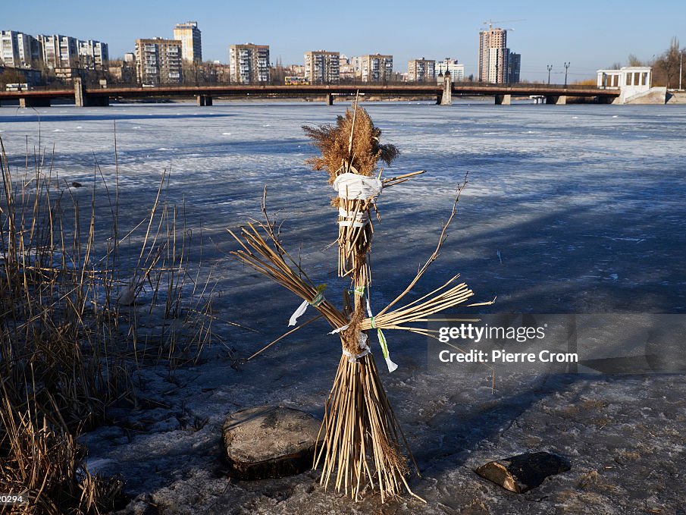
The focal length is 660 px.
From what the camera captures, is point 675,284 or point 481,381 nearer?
point 481,381

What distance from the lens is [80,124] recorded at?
28825mm

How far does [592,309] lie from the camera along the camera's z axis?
444cm

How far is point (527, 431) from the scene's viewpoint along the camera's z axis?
283 centimetres

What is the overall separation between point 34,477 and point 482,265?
4.05 meters

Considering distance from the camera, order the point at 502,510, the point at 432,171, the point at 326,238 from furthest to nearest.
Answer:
1. the point at 432,171
2. the point at 326,238
3. the point at 502,510

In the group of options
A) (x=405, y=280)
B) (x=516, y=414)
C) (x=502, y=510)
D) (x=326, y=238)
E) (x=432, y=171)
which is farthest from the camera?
(x=432, y=171)

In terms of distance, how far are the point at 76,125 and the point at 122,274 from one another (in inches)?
1005

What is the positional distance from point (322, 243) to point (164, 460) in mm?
3839

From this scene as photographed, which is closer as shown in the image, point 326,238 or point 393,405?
point 393,405

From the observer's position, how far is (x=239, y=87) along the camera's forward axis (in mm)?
74724

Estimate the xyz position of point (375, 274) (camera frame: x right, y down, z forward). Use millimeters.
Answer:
(260, 133, 5270)

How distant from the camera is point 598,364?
3562 mm

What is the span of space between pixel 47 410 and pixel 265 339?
140 centimetres

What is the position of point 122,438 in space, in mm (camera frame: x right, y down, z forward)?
(-928, 760, 2800)

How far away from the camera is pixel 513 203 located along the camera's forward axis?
27.7 ft

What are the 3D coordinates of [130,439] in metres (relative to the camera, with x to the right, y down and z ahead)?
(-0.89, 0.76, 2.78)

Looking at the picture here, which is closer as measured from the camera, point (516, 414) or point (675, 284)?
point (516, 414)

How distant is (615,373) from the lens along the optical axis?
11.3 ft

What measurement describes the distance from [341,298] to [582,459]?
2.32 metres

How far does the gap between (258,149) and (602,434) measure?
46.2ft

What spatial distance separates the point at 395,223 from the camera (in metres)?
7.30

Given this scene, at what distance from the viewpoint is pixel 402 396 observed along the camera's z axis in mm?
3176
